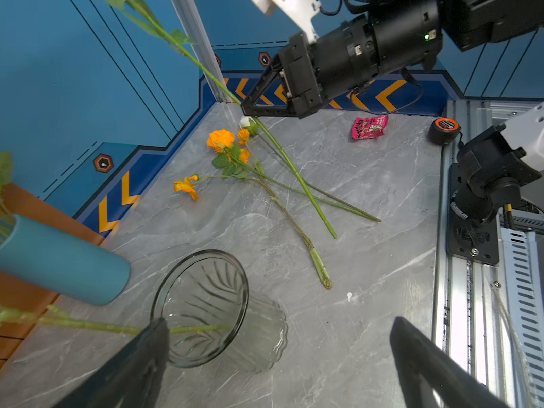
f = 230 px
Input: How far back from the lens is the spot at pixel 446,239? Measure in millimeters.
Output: The camera is 399 mm from the spot at pixel 446,239.
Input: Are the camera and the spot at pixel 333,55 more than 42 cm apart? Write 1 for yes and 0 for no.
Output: 0
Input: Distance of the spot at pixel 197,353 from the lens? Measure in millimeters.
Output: 208 mm from the camera.
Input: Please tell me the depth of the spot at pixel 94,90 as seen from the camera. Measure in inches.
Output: Around 21.3 in.
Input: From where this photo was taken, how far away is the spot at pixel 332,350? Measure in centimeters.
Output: Depth: 35.5 cm.
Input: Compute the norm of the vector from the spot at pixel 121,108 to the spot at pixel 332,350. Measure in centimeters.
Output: approx 69.9 cm
